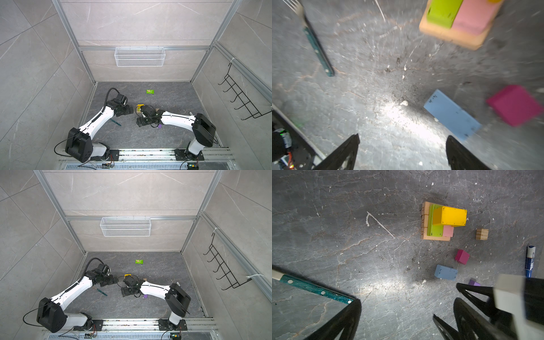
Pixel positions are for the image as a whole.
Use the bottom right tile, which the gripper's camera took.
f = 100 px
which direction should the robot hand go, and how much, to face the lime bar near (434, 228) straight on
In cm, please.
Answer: right by 5.9 cm and up by 3.6 cm
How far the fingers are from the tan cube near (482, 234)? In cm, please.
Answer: approx. 29.4 cm
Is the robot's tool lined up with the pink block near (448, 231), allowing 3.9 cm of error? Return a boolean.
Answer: false
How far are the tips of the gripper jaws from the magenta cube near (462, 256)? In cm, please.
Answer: approx. 22.1 cm
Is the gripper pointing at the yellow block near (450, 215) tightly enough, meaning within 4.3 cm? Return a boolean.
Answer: false
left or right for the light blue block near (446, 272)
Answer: right
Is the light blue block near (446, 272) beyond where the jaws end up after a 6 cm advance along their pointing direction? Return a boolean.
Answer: true
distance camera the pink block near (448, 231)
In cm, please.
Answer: approx. 21.2 cm
